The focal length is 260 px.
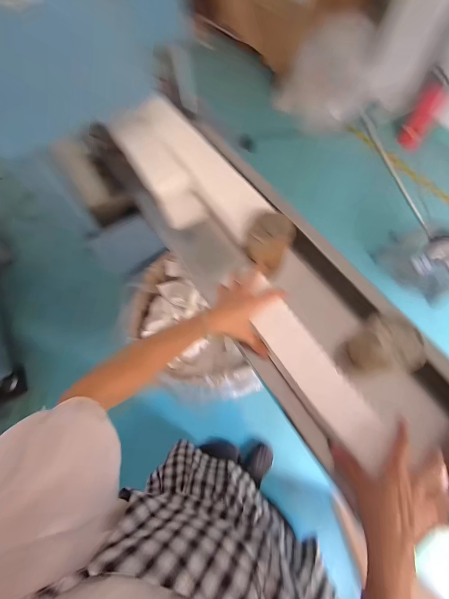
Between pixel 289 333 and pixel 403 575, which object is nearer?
pixel 403 575

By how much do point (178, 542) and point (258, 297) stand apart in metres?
0.352

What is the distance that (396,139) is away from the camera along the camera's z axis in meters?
2.200

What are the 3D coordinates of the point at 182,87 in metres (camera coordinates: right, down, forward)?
(-0.146, -0.731, 0.875)

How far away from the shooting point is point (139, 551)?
221 millimetres

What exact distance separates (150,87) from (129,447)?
1476mm

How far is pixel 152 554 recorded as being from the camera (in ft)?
0.730

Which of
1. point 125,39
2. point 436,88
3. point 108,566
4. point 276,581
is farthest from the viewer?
point 436,88

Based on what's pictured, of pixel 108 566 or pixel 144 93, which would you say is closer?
pixel 108 566

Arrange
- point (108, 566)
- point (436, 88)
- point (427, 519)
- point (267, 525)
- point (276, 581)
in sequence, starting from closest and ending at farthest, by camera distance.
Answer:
point (108, 566)
point (276, 581)
point (427, 519)
point (267, 525)
point (436, 88)

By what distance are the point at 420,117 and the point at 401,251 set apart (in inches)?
50.25

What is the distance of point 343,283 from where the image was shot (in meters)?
0.634

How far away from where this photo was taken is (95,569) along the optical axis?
7.71 inches

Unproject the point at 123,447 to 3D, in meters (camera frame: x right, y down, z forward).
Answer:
(-0.431, 0.631, 1.099)

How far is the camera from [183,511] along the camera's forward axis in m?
0.307

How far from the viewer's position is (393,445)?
0.369 meters

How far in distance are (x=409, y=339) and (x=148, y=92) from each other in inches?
47.73

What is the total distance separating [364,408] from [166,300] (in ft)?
2.777

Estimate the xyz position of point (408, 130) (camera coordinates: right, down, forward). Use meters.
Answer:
(1.528, -1.411, 2.131)

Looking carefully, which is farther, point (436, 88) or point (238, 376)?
point (436, 88)

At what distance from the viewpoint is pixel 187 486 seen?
1.438 ft

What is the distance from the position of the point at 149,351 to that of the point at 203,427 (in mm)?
973

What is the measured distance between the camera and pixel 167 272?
1128 millimetres
